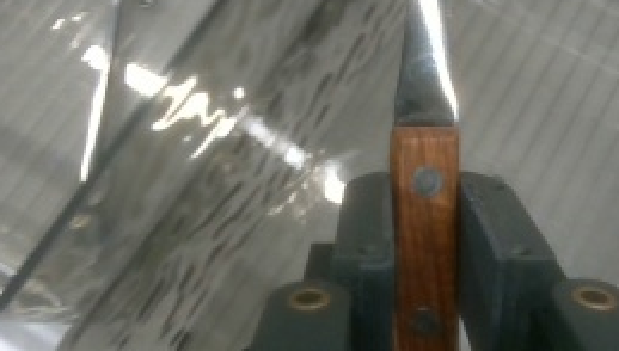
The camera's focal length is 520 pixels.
**Which of the spot at (316,208) and the wooden-handled fork at (426,108) is at the front, depth-wise? Answer in a sentence.**
I'd say the wooden-handled fork at (426,108).

**From this vantage point, how far off is the spot at (483,237)? Tell me briefly.**
Approximately 2.8 inches.

**Does the spot at (123,146) fall at a range of less than 10 inches from the camera?**
Yes

**Determine whether the spot at (68,144) is positioned farther from the camera than the spot at (553,285).**
Yes

**Distance of the spot at (605,213) from the lens? Tell me briefly.**
Roughly 8.0 inches.

**Checking: how far is the spot at (503,323) from my camera right now? Tell me briefly.**
Looks like 2.6 inches.

